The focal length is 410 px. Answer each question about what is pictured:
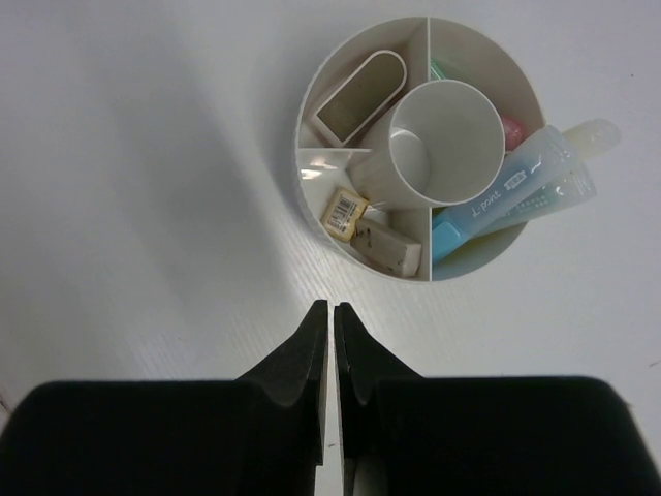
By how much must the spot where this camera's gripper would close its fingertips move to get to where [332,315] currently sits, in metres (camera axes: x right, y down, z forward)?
(-0.001, 0.021, 0.129)

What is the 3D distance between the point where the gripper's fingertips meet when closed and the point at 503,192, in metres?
0.121

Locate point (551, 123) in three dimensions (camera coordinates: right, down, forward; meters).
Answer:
(0.178, -0.108, 0.337)

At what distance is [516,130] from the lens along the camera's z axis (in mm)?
241

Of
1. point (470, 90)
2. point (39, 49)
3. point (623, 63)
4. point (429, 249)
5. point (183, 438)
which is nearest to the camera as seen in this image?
point (183, 438)

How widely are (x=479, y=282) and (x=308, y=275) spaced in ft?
0.465

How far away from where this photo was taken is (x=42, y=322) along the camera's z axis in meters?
0.280

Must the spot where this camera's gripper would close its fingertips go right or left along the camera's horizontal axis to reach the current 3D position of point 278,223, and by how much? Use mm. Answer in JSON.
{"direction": "left", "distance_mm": 42}

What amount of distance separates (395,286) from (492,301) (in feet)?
0.281

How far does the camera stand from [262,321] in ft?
1.002

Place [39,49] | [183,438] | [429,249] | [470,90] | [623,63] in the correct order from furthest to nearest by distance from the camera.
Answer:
[623,63]
[39,49]
[429,249]
[470,90]
[183,438]

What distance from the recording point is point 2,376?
277mm

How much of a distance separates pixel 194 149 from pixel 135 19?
0.096 meters

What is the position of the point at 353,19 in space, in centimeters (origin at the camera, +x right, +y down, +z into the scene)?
(1.2, -17.7, 30.5)

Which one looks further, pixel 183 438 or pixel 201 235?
pixel 201 235

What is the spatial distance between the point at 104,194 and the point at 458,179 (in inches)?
9.32

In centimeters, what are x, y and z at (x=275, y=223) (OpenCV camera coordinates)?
(-4.7, -2.2, 30.3)

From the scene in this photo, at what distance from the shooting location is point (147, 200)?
0.942 ft

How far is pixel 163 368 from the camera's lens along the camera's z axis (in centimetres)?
29.5

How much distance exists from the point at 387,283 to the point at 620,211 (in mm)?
220

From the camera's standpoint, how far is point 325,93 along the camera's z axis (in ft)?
0.775

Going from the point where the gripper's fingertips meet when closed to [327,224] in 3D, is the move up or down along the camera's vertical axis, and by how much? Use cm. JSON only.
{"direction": "up", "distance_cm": 4.0}

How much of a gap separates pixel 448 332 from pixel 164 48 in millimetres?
302

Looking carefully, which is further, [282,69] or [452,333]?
[452,333]

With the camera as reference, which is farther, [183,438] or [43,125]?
[43,125]

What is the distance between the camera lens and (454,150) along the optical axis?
23.6 cm

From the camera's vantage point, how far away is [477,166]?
0.214 metres
